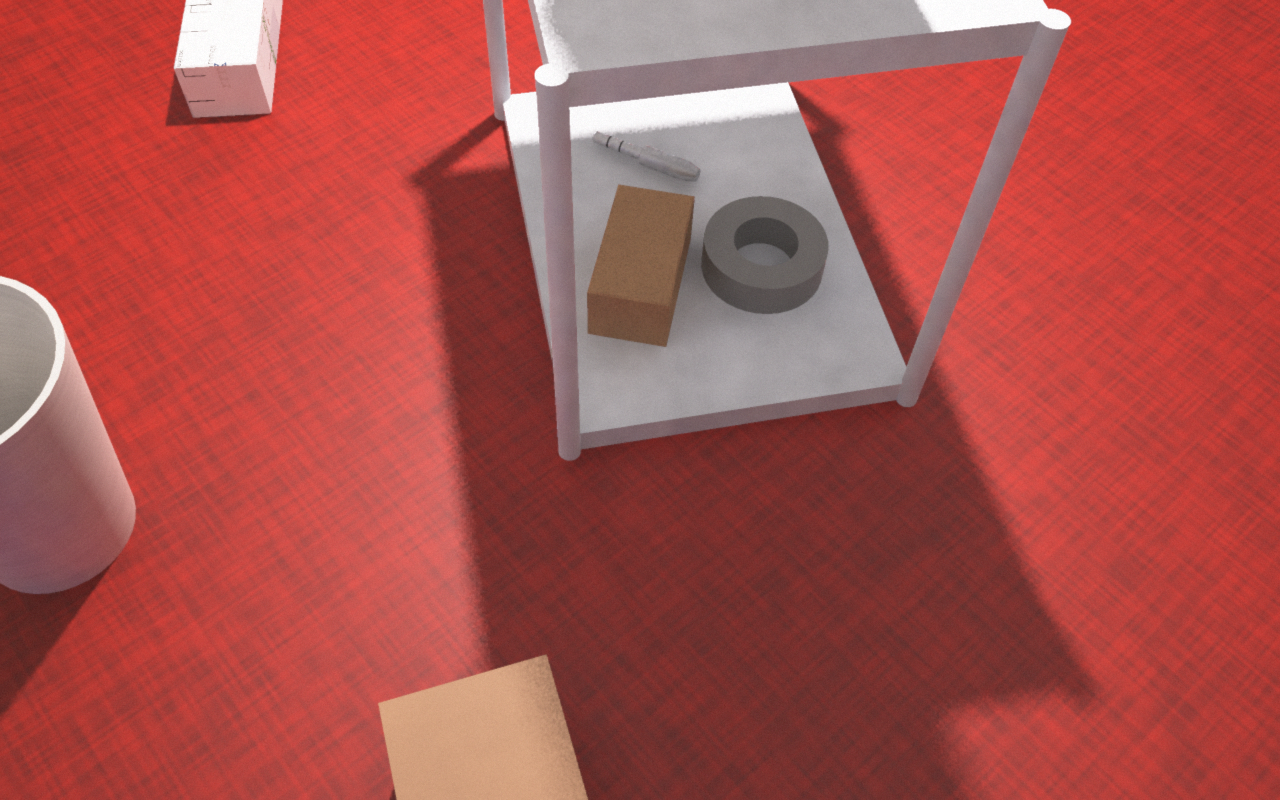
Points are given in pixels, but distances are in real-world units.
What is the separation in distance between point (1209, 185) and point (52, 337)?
587 mm

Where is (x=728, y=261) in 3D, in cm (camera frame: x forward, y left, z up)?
(54.1, -4.3, 6.7)

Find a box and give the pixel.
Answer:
(640, 265)

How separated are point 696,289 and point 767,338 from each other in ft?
0.148

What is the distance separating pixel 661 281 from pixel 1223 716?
29.8 cm

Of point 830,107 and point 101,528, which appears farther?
point 830,107

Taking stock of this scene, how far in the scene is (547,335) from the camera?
550 millimetres

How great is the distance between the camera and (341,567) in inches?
18.87

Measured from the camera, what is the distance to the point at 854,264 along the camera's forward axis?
0.568 m

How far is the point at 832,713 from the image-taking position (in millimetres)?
449

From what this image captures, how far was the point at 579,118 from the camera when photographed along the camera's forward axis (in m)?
0.624

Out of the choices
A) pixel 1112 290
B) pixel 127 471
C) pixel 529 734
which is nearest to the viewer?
pixel 529 734

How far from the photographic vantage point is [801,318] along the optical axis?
0.547m

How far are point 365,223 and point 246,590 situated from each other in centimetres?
21.3

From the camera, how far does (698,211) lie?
58.6 centimetres

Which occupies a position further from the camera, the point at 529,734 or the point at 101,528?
the point at 101,528

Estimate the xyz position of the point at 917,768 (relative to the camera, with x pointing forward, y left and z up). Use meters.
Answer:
(0.437, -0.109, -0.144)

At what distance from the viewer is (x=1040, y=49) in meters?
0.365
